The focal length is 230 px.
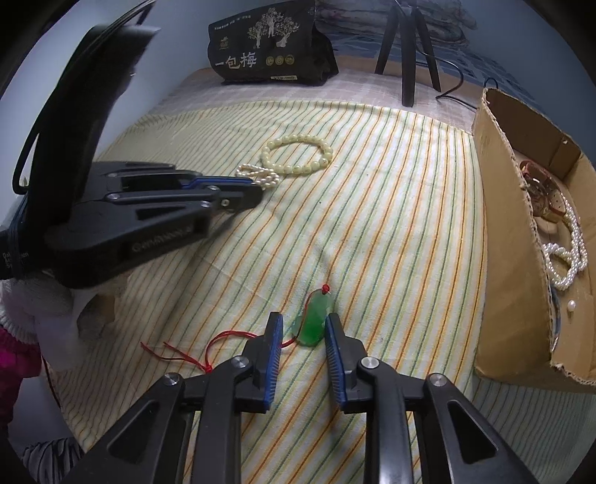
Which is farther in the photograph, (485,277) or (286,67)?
(286,67)

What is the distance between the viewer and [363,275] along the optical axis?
12.9 centimetres

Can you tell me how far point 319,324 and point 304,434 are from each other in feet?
0.206

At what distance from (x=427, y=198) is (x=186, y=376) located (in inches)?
8.02

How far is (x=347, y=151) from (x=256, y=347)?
16.7cm

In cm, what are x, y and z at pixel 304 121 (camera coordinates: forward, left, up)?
(20.9, -0.5, 14.4)

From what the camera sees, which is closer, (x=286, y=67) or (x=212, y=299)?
(x=212, y=299)

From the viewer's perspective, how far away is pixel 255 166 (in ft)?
0.613

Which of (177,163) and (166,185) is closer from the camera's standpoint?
(166,185)

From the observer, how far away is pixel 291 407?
10.3 cm

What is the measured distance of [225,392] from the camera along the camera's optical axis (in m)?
0.061

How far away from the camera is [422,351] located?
10.3 cm

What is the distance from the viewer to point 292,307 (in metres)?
0.128

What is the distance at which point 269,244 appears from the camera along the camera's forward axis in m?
0.149

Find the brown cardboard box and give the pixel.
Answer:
(503, 223)

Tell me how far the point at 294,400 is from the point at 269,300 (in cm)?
5.9

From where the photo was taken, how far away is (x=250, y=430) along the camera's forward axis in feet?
0.326

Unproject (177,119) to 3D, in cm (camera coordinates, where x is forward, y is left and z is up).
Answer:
(28.2, 19.9, 22.6)
